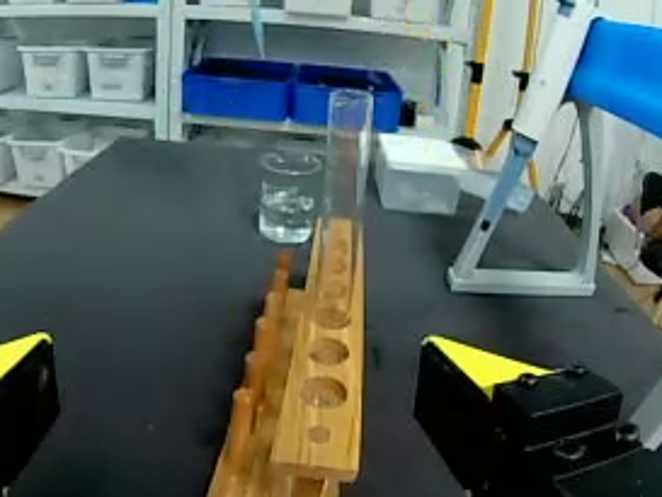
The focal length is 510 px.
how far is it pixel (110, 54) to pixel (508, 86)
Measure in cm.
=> Approx. 187.7 centimetres.
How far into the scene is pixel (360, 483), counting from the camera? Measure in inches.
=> Approx. 11.0 inches.
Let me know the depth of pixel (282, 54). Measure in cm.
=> Approx. 234.3 centimetres.
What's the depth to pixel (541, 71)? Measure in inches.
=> Approx. 14.5 inches.
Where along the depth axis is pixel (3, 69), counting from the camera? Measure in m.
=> Approx. 1.895 metres.
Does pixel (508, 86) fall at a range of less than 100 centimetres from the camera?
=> No.
